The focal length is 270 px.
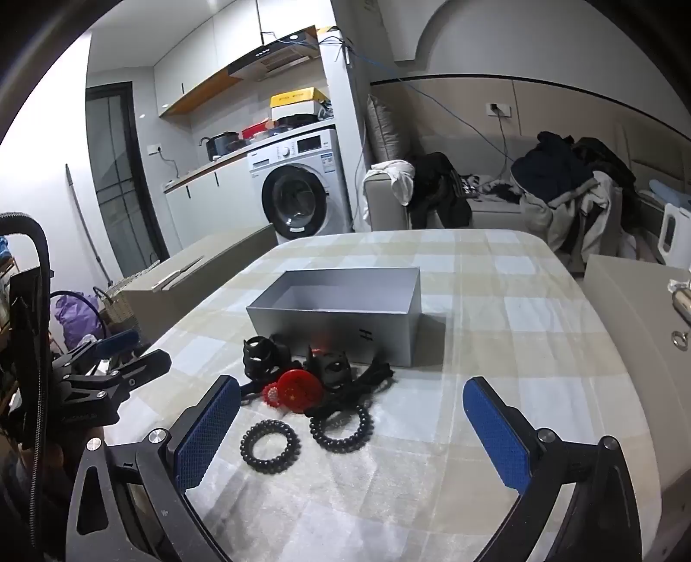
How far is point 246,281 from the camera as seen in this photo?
1.751 ft

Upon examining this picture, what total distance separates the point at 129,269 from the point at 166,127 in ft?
4.652

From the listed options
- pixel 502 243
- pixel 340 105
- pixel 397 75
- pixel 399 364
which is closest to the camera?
pixel 399 364

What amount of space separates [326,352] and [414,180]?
116.8 cm

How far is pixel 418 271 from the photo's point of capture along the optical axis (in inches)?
11.47

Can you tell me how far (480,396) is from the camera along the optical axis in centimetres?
9.2

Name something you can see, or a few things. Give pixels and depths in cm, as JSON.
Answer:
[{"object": "checked tablecloth", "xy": [497, 311], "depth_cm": 30.4}]

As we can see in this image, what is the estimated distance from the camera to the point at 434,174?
1238mm

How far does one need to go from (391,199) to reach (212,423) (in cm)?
120.7

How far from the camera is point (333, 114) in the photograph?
1248 millimetres

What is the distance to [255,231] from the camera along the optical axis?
736 mm

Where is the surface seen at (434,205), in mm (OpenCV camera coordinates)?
(373, -440, 1138)

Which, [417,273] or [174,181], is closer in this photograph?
[417,273]

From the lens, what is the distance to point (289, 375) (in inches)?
8.93

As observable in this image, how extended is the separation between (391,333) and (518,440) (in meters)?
0.183

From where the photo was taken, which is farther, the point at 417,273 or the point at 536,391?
the point at 417,273

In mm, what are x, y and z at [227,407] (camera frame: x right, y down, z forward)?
(-51, 43, 92)

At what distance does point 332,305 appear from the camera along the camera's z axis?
367 mm
